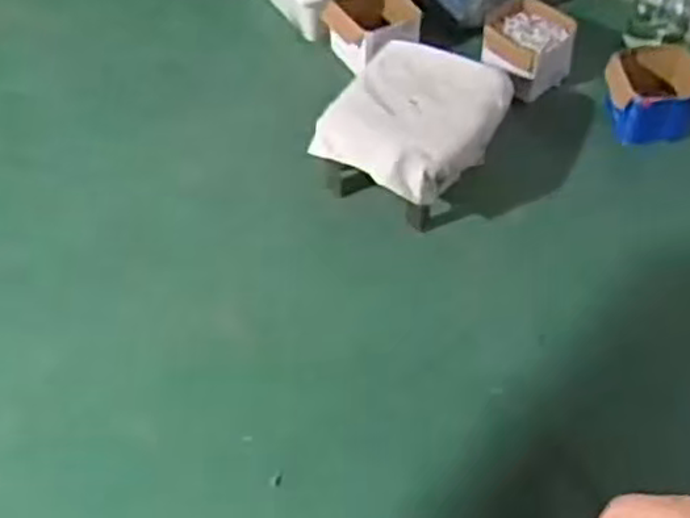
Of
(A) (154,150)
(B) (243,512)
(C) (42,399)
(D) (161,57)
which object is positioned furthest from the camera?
(D) (161,57)

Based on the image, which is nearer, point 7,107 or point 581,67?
point 7,107

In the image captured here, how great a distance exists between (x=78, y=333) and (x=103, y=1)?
2.770ft

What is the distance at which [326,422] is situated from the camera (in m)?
1.226

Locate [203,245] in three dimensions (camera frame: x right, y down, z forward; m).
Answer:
(-0.241, -0.023, 1.497)

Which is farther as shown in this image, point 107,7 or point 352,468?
point 107,7

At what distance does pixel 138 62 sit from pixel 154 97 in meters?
0.110

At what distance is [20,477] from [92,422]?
12.1 centimetres

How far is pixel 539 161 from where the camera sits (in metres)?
1.565

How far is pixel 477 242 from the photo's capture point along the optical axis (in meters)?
1.286

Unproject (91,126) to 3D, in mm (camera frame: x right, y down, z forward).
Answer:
(-486, -253, 1697)

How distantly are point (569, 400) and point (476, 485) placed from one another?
0.293 meters

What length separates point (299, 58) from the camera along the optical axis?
178.8 centimetres

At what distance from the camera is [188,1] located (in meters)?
1.893

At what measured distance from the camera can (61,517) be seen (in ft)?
3.890

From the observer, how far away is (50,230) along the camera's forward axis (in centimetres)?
153.2

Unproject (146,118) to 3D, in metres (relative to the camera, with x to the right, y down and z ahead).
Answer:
(-0.387, -0.273, 1.722)

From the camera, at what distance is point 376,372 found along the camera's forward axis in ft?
4.074

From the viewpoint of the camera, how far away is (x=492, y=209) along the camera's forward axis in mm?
1500

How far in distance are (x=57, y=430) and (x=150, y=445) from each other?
14.5cm

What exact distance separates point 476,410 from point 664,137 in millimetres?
639

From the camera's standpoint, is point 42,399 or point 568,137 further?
point 568,137

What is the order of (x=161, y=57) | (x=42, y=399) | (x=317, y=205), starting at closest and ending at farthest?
(x=42, y=399) → (x=317, y=205) → (x=161, y=57)
